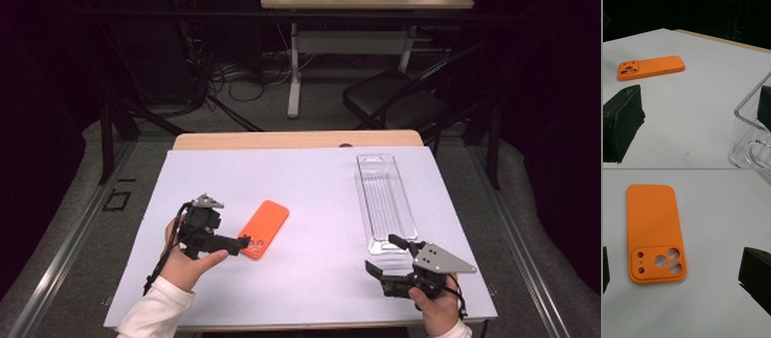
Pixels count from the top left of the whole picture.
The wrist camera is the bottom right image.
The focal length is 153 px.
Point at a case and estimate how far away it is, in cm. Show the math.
Position in the image: (654, 233)
Endpoints: (627, 235), (680, 231)
Size in pixels = √((680 - 627)² + (235 - 231)²) = 53 px
Physical size ≈ 7.5 cm
Depth = focal length × physical size / size in pixels = 153 × 7.5 / 53 = 21.7 cm
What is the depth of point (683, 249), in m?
0.208
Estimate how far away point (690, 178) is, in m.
0.272
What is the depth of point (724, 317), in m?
0.198
